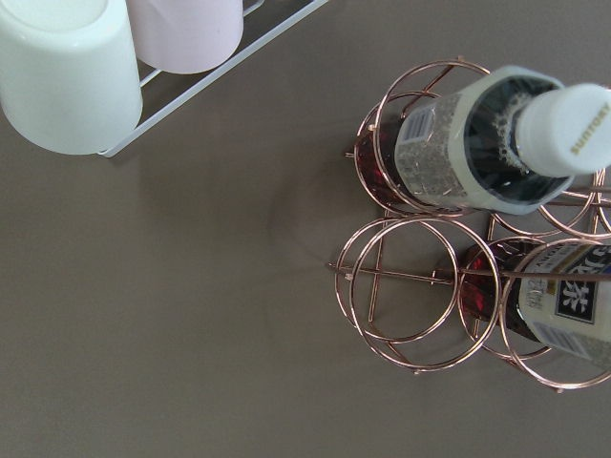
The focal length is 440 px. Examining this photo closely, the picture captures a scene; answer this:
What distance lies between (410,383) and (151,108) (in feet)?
0.997

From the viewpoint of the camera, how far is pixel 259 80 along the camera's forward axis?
35.6cm

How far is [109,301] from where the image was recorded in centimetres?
34.7

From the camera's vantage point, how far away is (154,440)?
13.81 inches

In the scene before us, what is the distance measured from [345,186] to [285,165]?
51mm

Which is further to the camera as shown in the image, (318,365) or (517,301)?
(318,365)

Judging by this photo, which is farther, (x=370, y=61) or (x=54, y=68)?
(x=370, y=61)

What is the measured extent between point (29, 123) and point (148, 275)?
14.9 cm

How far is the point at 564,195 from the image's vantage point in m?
0.377

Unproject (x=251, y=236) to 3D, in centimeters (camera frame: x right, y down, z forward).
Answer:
(-4.4, 0.4, 35.6)

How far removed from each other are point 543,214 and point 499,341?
0.113m

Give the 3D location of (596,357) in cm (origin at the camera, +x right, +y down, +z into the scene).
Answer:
(15.2, 6.6, 23.2)

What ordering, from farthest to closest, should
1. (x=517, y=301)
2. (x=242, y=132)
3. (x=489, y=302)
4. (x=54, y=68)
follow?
(x=242, y=132) > (x=489, y=302) > (x=517, y=301) > (x=54, y=68)

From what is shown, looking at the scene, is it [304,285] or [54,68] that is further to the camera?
[304,285]

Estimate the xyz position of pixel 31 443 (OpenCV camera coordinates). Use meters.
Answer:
(-0.214, 0.165, 0.343)

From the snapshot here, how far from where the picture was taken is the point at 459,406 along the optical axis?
0.371 metres

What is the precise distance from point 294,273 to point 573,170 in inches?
8.58

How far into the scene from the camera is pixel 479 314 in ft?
1.122

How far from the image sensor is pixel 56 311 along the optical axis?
1.130ft

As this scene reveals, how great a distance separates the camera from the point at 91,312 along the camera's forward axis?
346mm

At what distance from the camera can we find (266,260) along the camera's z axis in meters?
0.358

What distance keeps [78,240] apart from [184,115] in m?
0.128

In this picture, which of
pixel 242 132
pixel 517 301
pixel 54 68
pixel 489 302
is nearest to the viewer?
pixel 54 68
